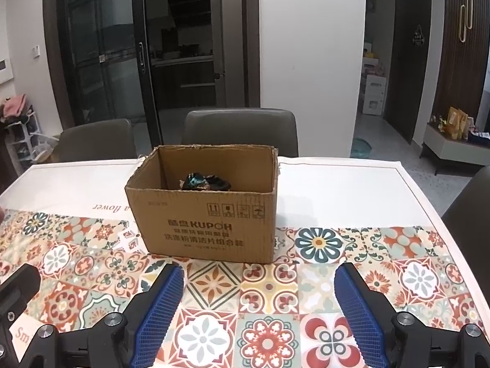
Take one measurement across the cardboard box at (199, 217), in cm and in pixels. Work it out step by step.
Physical span ≈ 20.4 cm
Edges: (197, 257), (203, 146)
Apparent span = √((203 - 197)² + (257 - 146)²) = 111 px
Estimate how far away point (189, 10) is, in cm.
273.0
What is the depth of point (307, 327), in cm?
33.3
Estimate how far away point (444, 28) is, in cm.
153.7
